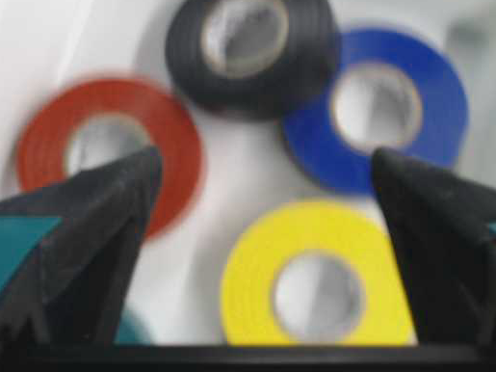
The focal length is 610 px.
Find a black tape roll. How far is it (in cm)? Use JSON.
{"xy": [295, 61], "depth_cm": 22.8}
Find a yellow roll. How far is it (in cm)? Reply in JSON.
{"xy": [326, 226], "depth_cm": 23.4}
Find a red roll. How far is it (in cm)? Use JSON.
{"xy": [135, 99], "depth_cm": 24.4}
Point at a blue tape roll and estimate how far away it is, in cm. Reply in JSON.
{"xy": [340, 165], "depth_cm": 23.8}
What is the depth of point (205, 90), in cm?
23.5
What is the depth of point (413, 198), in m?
0.117
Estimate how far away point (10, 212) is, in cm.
9.3
